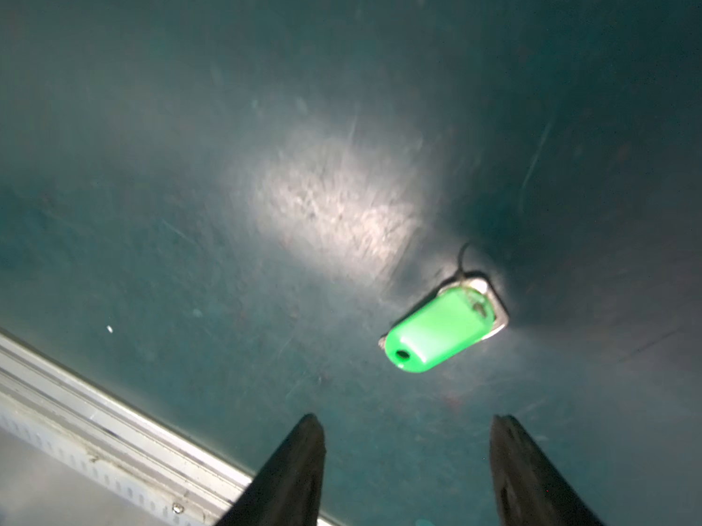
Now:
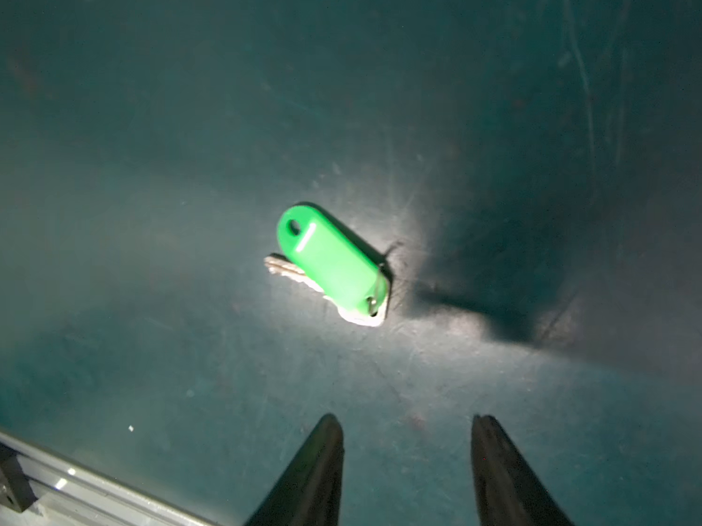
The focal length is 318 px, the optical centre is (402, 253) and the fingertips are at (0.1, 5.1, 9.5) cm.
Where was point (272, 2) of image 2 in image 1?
out of view
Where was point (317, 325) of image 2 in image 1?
[378, 286]
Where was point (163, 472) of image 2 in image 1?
[139, 378]
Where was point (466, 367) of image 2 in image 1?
[522, 367]
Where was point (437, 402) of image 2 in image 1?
[479, 390]
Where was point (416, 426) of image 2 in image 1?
[447, 405]
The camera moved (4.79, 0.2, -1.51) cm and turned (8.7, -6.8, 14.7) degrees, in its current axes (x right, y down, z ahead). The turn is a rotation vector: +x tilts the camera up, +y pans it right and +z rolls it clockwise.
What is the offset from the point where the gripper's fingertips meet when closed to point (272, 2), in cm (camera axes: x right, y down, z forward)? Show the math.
Match in image 1: out of view, so can't triangulate
Depth by eye ≈ 10.0 cm
Right of the camera ≈ -4.1 cm
Down from the camera ≈ -7.4 cm
From the fingertips = (right, down, depth) - fingertips = (-4.1, -7.4, 10.0) - (0.1, 5.1, 9.5) = (-4.2, -12.5, 0.5) cm
Between the fingers? no
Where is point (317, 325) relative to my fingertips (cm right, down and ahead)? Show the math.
Match in image 1: (378, 286)
Lens distortion: small
Corrected for the turn = (378, 286) rotated by (-8.7, 6.8, -14.7) degrees = (431, 336)
Parallax in x = 431 - 317 = 114 px
Pixels from centre = 431 - 402 = 29 px
Depth = (focal length × move right - pixels from centre × move ahead) / parallax = (318 × 4.79 - 29 × (-1.51)) / 114 = (1523.22 - (-43.79)) / 114 = 1567.01 / 114 = 13.7 cm
Right of the camera ≈ -3.7 cm
Down from the camera ≈ 2.9 cm
From the fingertips = (right, down, depth) - fingertips = (-3.7, 2.9, 13.7) - (0.1, 5.1, 9.5) = (-3.8, -2.2, 4.2) cm
Between the fingers? no
